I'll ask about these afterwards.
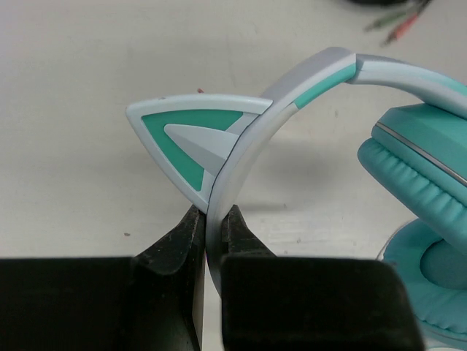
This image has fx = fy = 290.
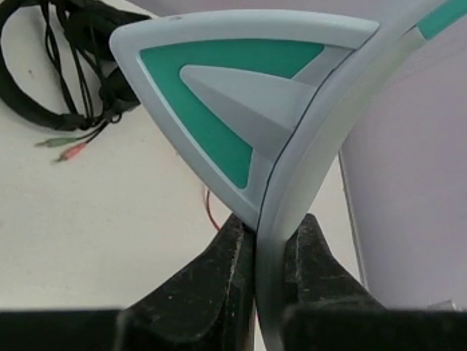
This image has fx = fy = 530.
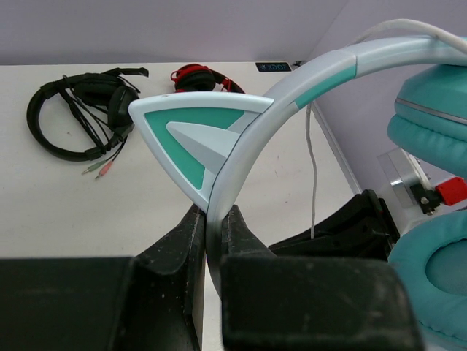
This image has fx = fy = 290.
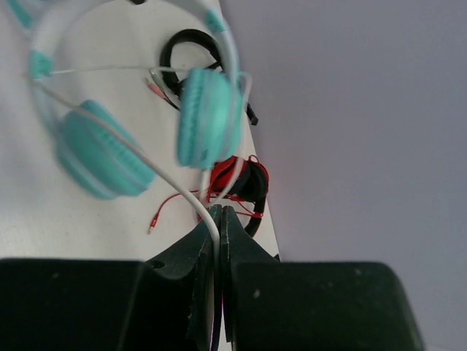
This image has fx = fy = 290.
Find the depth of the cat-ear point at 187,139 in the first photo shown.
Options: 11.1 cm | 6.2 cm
11.1 cm
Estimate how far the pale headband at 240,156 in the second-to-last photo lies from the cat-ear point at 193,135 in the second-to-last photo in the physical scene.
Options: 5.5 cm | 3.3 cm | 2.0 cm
2.0 cm
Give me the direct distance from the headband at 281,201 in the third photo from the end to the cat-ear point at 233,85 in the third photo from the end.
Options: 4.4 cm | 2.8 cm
2.8 cm
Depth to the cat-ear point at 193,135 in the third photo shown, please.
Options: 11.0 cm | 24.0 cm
11.0 cm
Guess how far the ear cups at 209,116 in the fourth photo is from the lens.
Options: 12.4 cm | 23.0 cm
23.0 cm
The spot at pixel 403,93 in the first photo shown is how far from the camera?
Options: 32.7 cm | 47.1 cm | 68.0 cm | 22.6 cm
32.7 cm
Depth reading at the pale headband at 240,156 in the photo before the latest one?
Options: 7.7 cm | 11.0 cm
11.0 cm
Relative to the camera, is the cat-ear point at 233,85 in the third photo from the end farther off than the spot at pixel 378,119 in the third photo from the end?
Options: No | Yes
No
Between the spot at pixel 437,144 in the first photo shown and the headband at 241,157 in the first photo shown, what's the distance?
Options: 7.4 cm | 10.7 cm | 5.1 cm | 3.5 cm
7.4 cm
